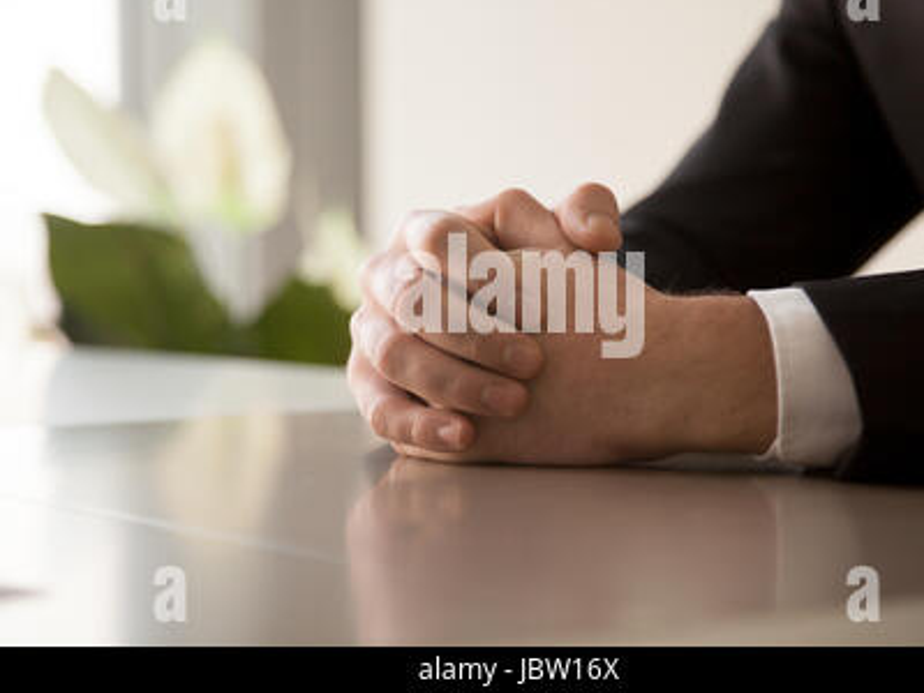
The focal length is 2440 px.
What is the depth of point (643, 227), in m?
1.18
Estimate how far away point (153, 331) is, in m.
1.56
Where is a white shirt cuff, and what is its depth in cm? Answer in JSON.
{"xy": [807, 384], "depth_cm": 95.2}
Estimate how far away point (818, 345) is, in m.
0.95
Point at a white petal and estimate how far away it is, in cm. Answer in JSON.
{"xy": [222, 139], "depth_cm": 164.1}
